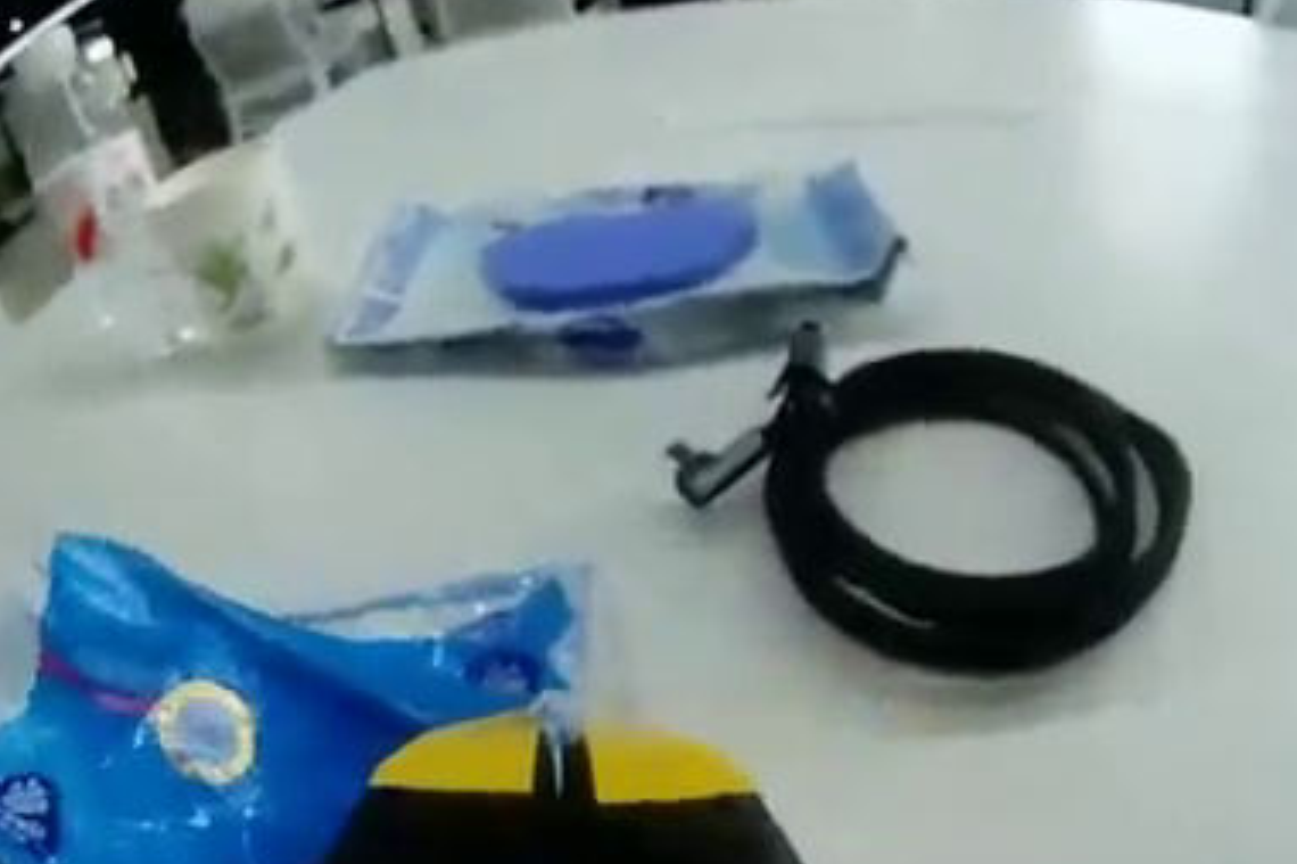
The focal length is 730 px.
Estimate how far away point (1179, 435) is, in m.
0.14
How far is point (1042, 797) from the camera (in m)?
0.09
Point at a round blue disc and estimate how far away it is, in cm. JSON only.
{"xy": [599, 261], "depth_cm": 26.6}
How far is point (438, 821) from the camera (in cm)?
7.8
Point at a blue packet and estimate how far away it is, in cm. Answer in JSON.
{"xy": [189, 756], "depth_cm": 10.9}
